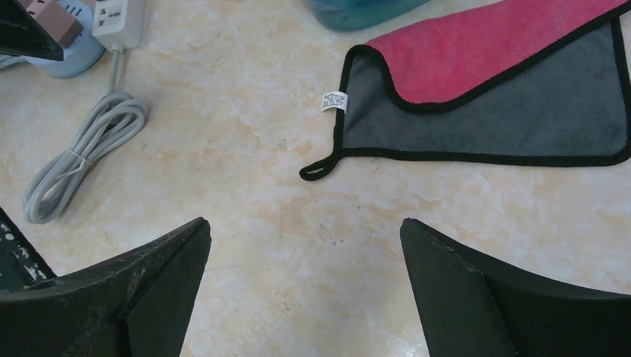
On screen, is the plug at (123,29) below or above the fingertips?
The plug at (123,29) appears above the fingertips in the photo.
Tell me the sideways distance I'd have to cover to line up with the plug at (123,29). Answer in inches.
Just about 9.6 in left.
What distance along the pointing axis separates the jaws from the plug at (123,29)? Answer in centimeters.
Looks like 33.4 cm.
